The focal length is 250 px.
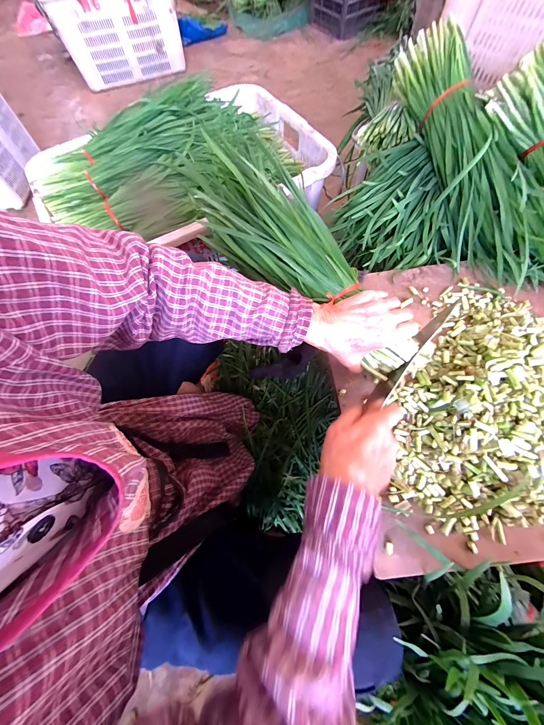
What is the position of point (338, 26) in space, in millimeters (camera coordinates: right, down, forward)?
(464, -2352, 1772)

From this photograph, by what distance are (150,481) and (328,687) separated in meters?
0.274

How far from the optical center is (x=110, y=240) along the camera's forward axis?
0.259 meters

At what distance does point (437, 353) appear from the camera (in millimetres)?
372

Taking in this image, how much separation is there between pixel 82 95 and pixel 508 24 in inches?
80.79

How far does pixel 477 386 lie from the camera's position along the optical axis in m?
0.318

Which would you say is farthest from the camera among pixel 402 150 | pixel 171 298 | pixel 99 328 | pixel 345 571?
pixel 402 150

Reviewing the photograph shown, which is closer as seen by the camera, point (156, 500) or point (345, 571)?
point (345, 571)

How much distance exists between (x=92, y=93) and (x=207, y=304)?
2158mm

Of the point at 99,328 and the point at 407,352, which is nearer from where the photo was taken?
the point at 99,328

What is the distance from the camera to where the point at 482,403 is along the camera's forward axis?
12.32 inches

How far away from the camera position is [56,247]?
0.622 ft

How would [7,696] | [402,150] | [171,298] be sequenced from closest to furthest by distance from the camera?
[7,696] → [171,298] → [402,150]

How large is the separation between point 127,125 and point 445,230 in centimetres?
73.4

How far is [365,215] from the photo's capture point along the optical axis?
0.493 meters

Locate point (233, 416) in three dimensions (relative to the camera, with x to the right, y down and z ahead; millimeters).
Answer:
(-92, 130, 614)

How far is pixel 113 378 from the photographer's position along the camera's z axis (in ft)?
1.274

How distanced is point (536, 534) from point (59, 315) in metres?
0.554

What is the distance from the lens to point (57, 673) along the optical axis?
0.466 ft

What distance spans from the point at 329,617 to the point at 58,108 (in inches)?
98.02

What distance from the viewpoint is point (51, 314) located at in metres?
0.207

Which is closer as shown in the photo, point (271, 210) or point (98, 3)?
point (271, 210)

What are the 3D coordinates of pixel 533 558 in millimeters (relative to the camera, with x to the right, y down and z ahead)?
(295, 220, 285)
